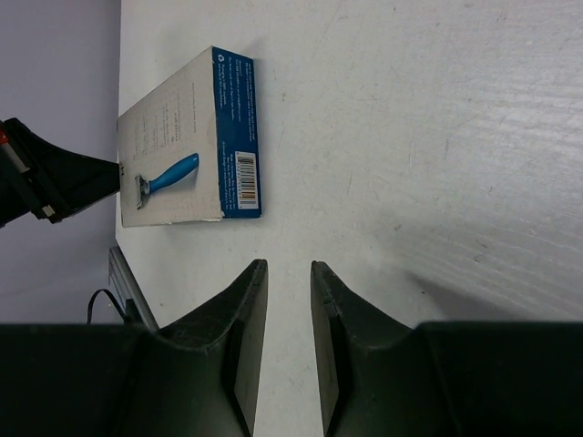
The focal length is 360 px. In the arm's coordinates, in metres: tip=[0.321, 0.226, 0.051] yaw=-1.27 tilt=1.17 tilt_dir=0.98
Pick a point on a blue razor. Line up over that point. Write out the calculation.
Blue razor: at (187, 164)
Where the gripper would land: (360, 252)
Offset right in the image ≈ -0.133 m
Offset up in the image ≈ 0.048 m
Image right, in the arm's axes = (cos(yaw), sin(yaw)) = (cos(-1.27), sin(-1.27)) = (0.296, -0.955)
Image up, in the arm's axes = (-sin(yaw), cos(yaw)) = (0.955, 0.296)
Move = offset right × image right + offset up × image up = -0.133 × (0.296, -0.955) + 0.048 × (0.955, 0.296) = (0.006, 0.141) m
Target = tip + move = (0.321, 0.226) + (0.006, 0.141) = (0.327, 0.367) m
Length of the move = √(0.006² + 0.141²) = 0.141 m
Lined up before moving (within 0.02 m)? 0.141 ≥ 0.02, so no
